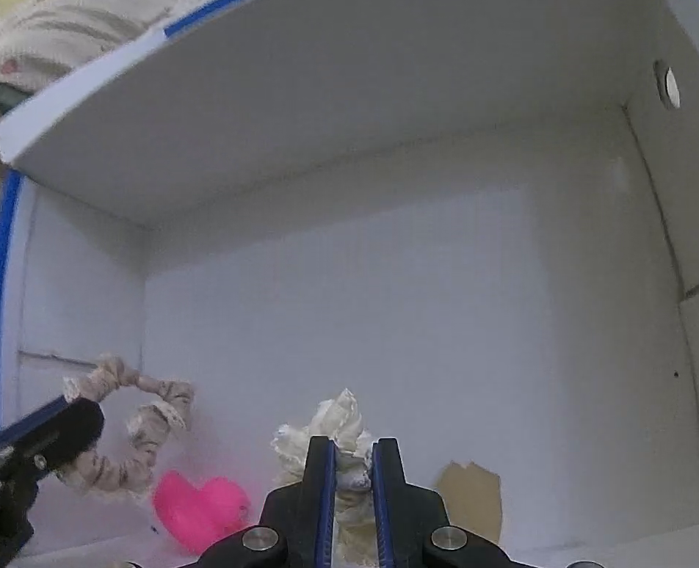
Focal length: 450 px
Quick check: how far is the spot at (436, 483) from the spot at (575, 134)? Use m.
They're about 0.189 m apart.

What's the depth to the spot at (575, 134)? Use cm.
The spot at (575, 134) sits about 20.8 cm away.

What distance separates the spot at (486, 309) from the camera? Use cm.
Looks like 20.5 cm.

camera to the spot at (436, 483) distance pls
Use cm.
Its depth is about 19.0 cm.

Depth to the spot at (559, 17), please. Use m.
Depth: 0.151 m.

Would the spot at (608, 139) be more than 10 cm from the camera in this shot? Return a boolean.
True

